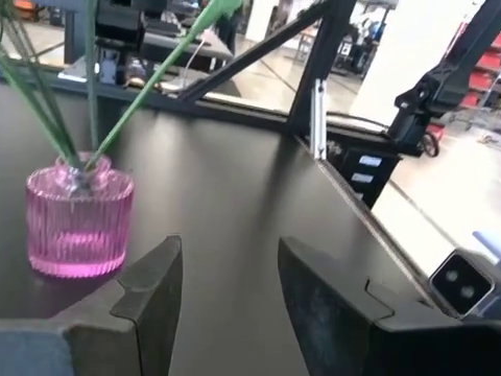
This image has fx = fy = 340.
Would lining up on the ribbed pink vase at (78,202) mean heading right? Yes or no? no
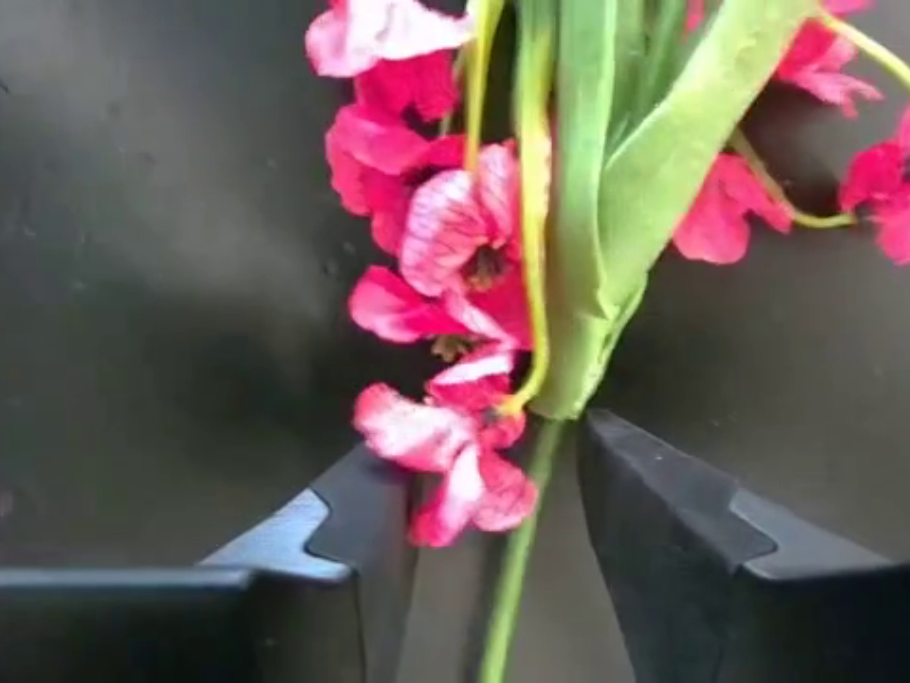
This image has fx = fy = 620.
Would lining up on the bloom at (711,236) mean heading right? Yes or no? yes
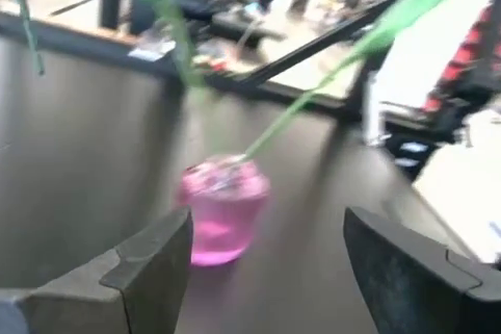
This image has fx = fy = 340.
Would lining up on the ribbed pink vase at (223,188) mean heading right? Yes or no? no
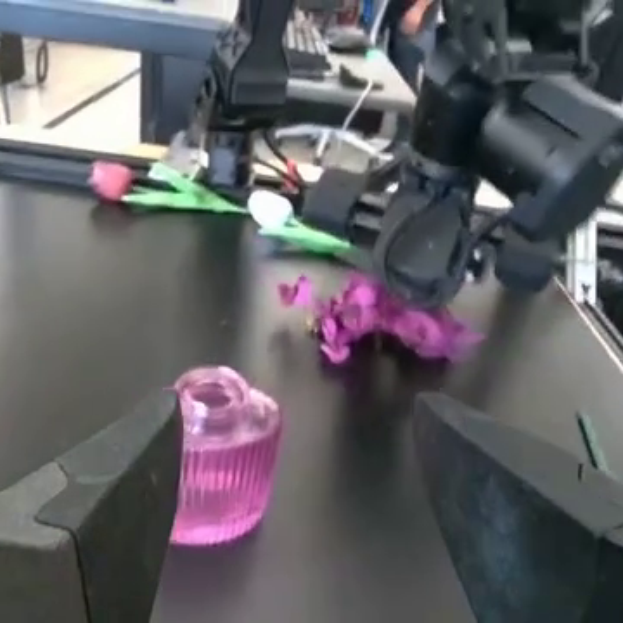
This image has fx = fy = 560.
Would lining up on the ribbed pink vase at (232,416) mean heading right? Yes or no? no
